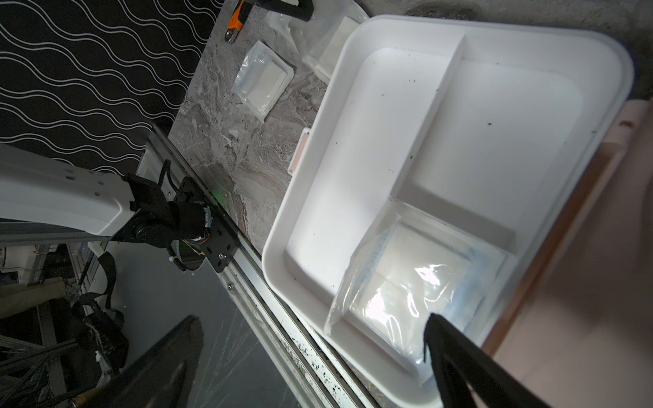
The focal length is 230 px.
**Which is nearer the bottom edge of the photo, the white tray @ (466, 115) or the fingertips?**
The fingertips.

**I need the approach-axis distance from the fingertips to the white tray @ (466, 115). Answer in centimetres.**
10.2 centimetres.

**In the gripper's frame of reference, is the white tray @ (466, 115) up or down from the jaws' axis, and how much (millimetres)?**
66 millimetres up.

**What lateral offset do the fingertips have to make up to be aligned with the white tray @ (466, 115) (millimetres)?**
101 millimetres to the right.

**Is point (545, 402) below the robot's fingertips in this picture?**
Yes.

